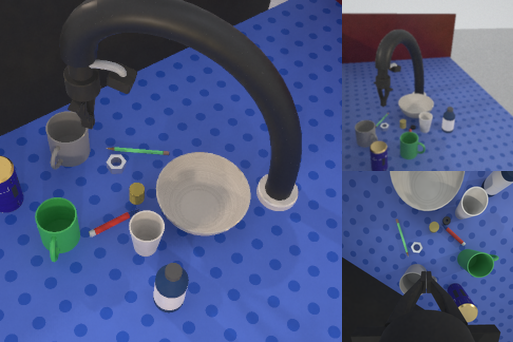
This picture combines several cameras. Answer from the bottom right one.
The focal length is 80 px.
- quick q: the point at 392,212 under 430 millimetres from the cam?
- yes
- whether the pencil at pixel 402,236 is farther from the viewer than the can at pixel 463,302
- yes
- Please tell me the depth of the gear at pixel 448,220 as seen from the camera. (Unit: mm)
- 296 millimetres
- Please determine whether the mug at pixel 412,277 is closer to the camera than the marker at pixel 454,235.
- no
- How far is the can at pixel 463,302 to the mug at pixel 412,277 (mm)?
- 205 millimetres
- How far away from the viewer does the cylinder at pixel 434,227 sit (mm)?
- 275 millimetres
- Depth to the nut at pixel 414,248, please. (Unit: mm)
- 315 millimetres
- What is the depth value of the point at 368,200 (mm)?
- 297 millimetres
